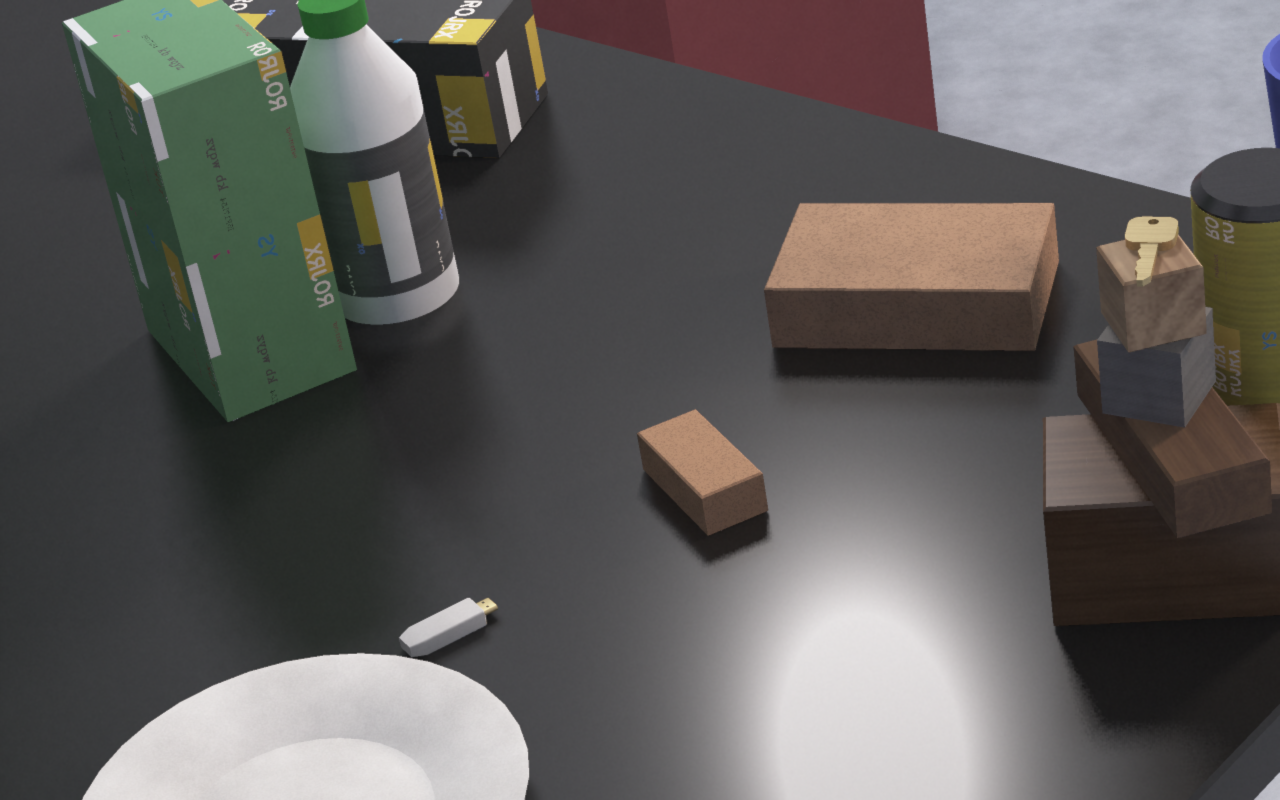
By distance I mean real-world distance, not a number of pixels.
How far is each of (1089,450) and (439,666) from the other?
0.860ft

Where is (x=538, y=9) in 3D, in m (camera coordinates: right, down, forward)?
(-0.100, -0.383, 2.903)

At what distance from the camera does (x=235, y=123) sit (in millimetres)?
1277

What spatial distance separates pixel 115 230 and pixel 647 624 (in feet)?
1.552

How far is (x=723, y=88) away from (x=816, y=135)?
0.080 m

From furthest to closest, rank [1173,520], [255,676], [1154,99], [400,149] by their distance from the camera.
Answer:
[1154,99] → [400,149] → [255,676] → [1173,520]

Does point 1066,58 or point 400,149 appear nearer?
point 400,149

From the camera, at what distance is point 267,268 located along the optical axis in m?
1.316

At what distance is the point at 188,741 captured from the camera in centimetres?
113.0

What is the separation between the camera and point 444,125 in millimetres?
1516

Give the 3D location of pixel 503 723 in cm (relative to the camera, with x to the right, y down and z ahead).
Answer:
(-5.1, 12.1, 110.5)

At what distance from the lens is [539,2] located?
289.6 centimetres

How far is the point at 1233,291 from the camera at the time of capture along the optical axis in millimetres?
1125

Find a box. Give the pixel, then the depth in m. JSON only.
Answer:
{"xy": [702, 472], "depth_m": 1.215}

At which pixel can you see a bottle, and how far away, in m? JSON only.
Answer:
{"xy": [371, 168], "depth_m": 1.349}

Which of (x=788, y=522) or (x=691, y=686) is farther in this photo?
(x=788, y=522)

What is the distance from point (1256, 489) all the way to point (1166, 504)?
3.2cm

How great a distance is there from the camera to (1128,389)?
108.7cm

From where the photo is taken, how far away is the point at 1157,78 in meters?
3.359
